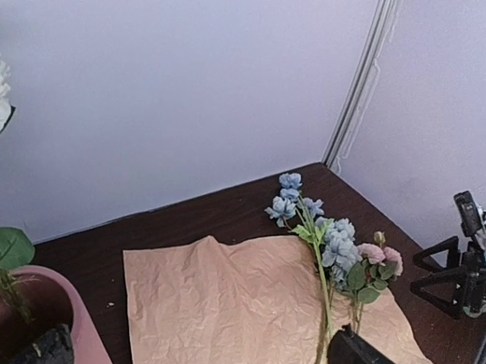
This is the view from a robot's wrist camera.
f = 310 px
**Which answer, right or left, is the true side of the gripper where the pink vase sits in the camera view?**
left

**With the picture turned half a revolution, where would the pink vase lie relative to the gripper, right or left?**
right

